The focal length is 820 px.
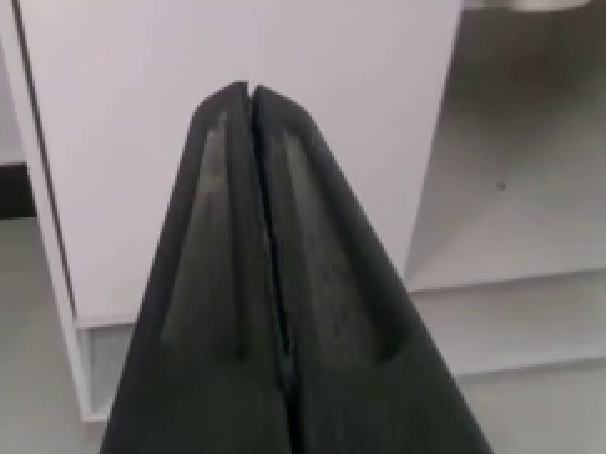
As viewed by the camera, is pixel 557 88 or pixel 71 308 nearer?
pixel 71 308

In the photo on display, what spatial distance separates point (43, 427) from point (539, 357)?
1.352 ft

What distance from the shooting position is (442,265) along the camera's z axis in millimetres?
643

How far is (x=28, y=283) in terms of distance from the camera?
29.60 inches

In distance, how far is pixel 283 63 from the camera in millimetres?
446

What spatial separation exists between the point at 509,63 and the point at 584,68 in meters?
0.068

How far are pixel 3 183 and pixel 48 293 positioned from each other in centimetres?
12.4

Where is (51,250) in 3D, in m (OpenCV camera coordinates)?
(-0.160, 0.016, 0.506)

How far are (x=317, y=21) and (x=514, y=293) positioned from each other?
0.339 m

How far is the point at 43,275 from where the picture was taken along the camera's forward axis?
2.499ft

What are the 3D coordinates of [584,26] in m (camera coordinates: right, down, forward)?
(0.246, -0.179, 0.749)

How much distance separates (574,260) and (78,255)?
14.70 inches

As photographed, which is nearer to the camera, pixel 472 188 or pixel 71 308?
pixel 71 308

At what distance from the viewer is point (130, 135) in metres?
0.461

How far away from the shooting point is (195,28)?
1.371ft

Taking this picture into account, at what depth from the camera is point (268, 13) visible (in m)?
0.421

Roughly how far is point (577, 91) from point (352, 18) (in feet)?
1.325

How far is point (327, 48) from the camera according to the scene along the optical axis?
0.445 m

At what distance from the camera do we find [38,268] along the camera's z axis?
76.8 centimetres

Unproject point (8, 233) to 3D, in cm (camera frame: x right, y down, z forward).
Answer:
(-29.6, 0.8, 79.3)
